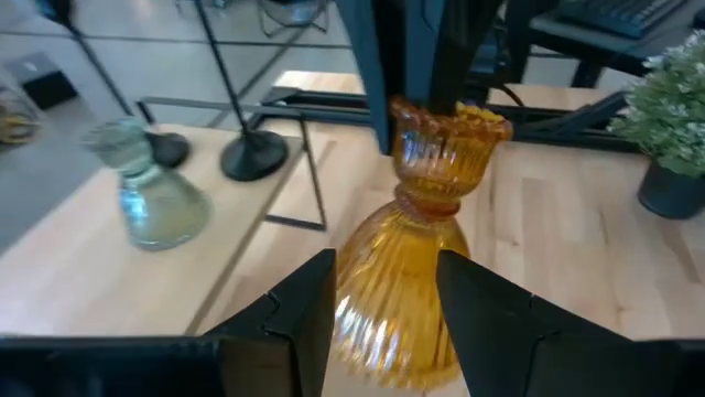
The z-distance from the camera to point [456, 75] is 11.6cm.
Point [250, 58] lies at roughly 284.9cm from the camera.
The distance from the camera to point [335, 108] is 65.6cm.
